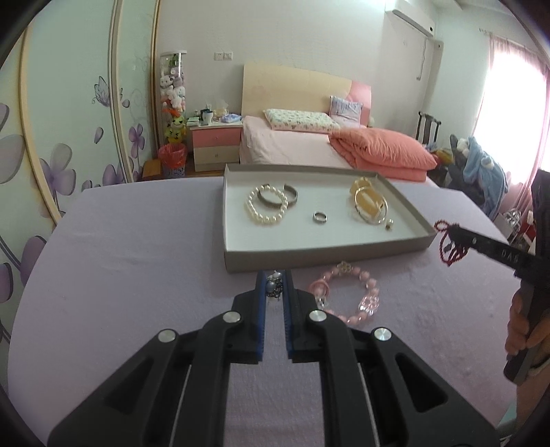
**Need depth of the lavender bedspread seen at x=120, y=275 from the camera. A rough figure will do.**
0.20 m

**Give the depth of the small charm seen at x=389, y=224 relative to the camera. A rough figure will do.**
0.32 m

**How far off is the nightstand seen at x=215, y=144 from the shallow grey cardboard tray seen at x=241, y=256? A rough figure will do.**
1.80 m

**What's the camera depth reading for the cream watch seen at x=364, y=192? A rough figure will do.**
0.36 m

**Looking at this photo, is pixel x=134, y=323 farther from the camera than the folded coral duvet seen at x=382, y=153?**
no

